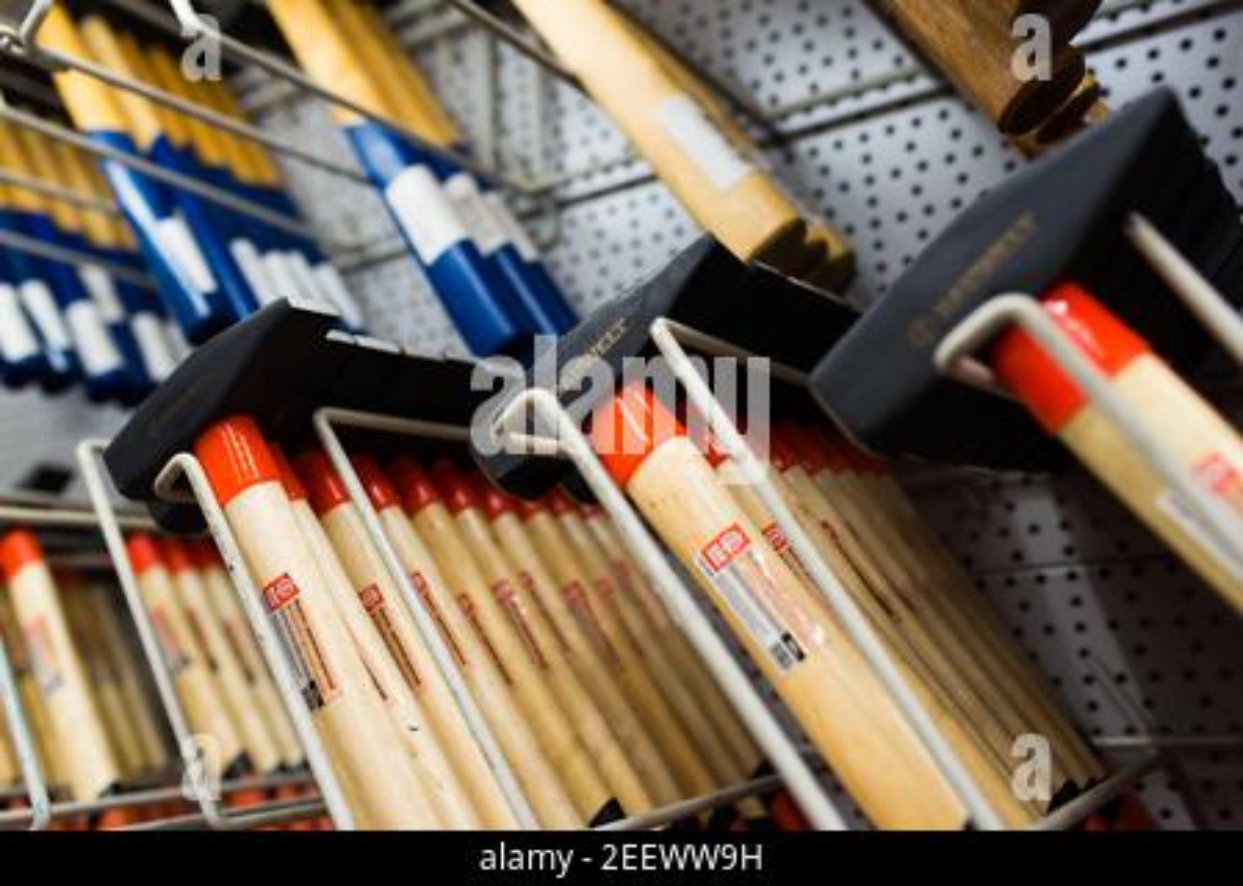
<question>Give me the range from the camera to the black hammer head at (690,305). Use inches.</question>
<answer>It's roughly 23.2 in from the lens.</answer>
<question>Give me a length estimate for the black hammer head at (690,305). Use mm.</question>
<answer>It measures roughly 124 mm.</answer>
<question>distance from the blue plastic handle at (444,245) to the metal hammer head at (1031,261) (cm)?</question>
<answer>I'd say 34.0 cm.</answer>
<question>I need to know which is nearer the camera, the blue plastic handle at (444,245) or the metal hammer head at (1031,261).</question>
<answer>The metal hammer head sits closer.</answer>
